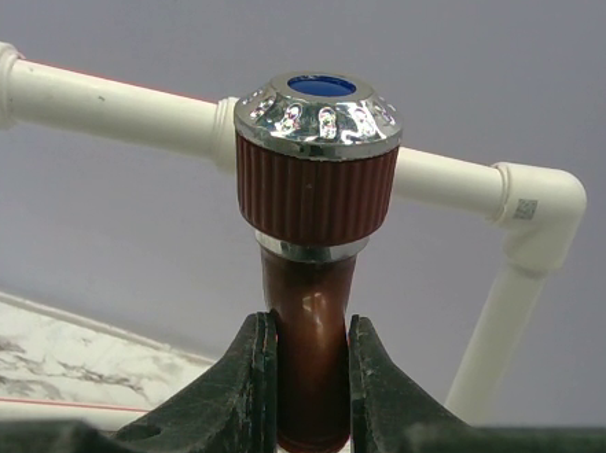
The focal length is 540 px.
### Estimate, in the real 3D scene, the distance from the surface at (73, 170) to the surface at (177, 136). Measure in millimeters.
approximately 474mm

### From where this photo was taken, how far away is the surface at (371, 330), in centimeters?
approximately 12.6cm

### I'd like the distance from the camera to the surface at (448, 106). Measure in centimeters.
approximately 53.4cm

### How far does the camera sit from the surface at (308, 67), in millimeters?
approximately 547mm

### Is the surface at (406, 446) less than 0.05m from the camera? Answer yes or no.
yes

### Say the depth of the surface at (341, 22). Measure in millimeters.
approximately 525mm

